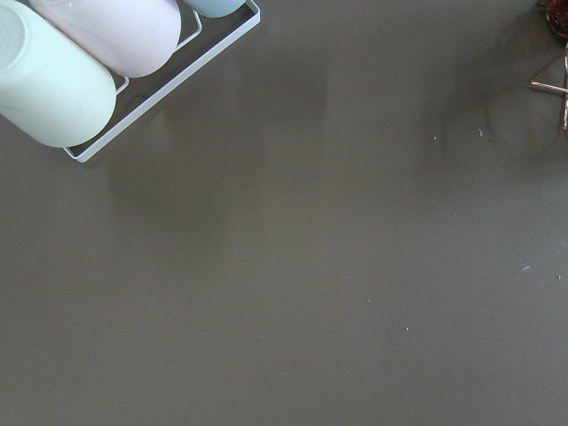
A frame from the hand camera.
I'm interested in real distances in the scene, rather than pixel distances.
Point [4, 346] and point [377, 244] sit about 34.4 cm from each other.
From the lens, point [414, 288] is about 38.0 cm away.
Relative to the camera, point [4, 346] sits at a depth of 36.0 cm.
Seen from the camera, point [139, 396] lies at a depth of 35.8 cm.
In camera coordinates, point [513, 104] has a depth of 41.0 cm.
